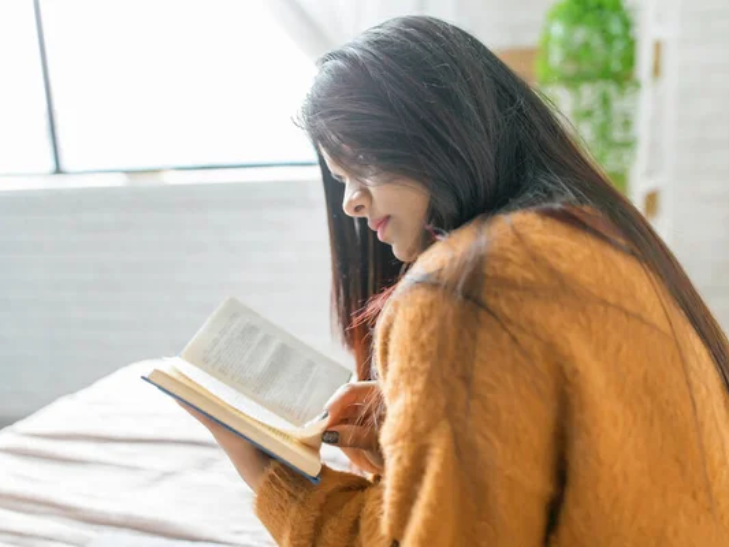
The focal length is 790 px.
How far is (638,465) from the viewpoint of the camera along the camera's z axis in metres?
0.66

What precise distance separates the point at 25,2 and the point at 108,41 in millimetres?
285

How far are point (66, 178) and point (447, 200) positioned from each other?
7.02 ft

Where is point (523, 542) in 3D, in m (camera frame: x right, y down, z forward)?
(0.13, 0.22, 0.66)

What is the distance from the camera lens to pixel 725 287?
7.59 ft

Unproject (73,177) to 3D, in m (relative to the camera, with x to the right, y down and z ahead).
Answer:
(-0.97, -0.32, 2.66)

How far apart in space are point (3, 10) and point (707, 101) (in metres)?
2.26

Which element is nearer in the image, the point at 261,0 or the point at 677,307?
the point at 677,307

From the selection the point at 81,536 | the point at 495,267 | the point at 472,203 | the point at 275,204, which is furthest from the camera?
the point at 275,204

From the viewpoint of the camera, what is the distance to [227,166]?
2582mm

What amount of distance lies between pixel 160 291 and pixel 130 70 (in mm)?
763

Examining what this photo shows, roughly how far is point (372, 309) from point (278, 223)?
1590 millimetres

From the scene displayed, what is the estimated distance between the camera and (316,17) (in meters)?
2.16

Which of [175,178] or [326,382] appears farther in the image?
[175,178]

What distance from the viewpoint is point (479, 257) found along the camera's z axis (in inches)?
25.6

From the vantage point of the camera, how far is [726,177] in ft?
7.36

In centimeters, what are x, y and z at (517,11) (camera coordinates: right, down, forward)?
(42, -72, 217)

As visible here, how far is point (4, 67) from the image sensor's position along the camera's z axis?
274 centimetres

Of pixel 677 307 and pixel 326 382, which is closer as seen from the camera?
pixel 677 307

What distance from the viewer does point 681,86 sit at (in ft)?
7.26

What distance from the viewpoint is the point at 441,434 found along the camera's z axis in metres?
0.64

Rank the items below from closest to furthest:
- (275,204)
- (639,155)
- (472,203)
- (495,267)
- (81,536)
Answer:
(495,267)
(472,203)
(81,536)
(639,155)
(275,204)

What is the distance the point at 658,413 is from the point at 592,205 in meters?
0.21
